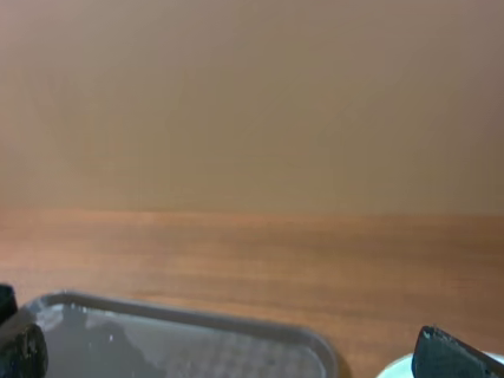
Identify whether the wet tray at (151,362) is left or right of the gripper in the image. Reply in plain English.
Left, no doubt.
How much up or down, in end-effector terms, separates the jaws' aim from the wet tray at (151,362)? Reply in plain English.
Jog 252 millimetres down.
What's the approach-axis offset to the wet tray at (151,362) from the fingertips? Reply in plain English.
It's 228 millimetres.
